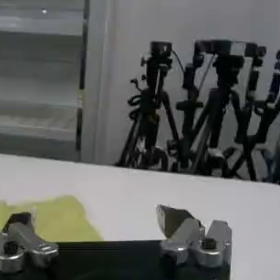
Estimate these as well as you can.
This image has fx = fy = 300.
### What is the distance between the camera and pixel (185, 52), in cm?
It's about 154.9 cm away.

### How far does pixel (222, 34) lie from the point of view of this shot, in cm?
Estimated at 154.7 cm.

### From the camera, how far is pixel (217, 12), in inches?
That's 59.7 in.

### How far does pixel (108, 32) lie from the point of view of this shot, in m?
Around 1.464 m.

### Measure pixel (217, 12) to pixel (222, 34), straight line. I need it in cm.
Roughly 10.8 cm in a straight line.

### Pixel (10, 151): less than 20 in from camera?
no

